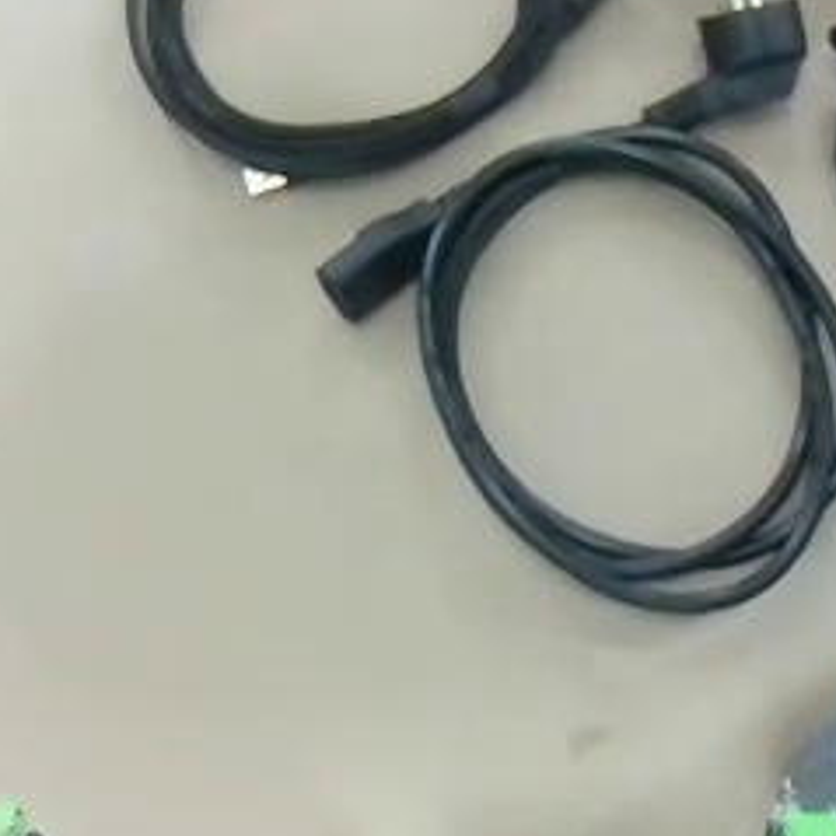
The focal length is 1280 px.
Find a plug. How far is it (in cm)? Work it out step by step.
Position in the image: (753, 40)
Edge pixels: (702, 40), (791, 88)
Size in the image = sqrt((791 - 702)**2 + (88 - 40)**2) = 101 px
Actual size ~ 3.6 cm
Depth = focal length * actual size / size in the image = 1280 * 3.6 / 101 = 45.6 cm
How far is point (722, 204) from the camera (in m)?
0.421
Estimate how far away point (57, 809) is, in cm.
36.6
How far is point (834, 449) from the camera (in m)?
0.401
